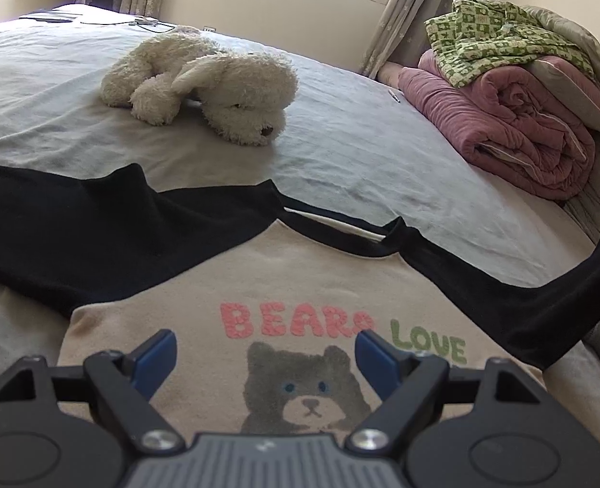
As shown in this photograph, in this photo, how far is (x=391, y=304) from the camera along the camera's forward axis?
282mm

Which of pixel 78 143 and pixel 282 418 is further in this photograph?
pixel 78 143

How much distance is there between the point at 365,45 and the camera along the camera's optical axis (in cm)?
205.0

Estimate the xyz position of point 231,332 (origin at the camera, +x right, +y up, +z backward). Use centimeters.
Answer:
(-4.0, -5.3, -20.7)

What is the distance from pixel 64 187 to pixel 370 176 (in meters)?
0.38

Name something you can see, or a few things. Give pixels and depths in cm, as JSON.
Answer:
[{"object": "white plush dog", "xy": [201, 90], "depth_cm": 39.7}, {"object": "beige sweatshirt", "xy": [211, 291], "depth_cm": 22.5}, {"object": "green-patterned cloth", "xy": [487, 36], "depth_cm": 85.2}]

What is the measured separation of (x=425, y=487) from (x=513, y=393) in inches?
1.95

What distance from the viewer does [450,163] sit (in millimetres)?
703

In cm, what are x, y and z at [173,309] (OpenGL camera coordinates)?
(-7.4, -3.9, -20.2)

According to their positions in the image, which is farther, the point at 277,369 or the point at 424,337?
the point at 424,337

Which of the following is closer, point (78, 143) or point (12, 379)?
point (12, 379)

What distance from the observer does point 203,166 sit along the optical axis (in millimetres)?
352

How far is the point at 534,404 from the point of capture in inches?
2.56

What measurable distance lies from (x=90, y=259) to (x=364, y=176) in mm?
370

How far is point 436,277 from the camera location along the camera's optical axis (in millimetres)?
335

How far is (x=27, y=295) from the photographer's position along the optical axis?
167 mm

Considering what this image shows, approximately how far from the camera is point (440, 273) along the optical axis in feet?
1.12

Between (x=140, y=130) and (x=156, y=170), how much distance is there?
92 mm
